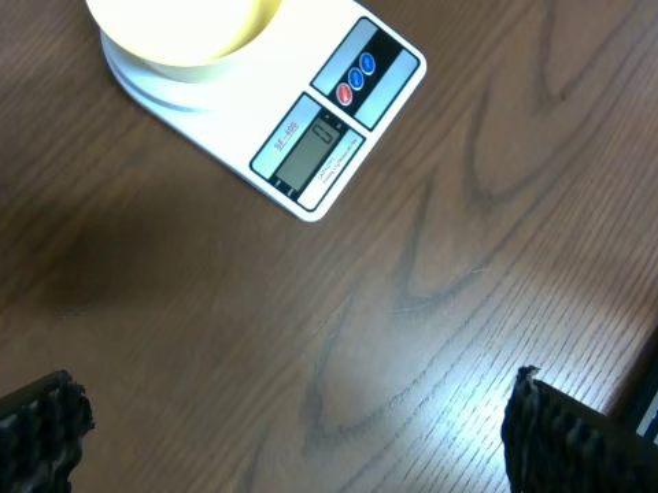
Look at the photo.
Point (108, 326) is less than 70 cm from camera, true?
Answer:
yes
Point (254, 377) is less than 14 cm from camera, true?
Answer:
no
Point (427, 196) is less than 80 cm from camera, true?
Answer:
yes
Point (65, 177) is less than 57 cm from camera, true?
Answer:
yes
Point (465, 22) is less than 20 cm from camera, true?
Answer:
no
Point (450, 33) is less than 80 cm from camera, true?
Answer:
yes
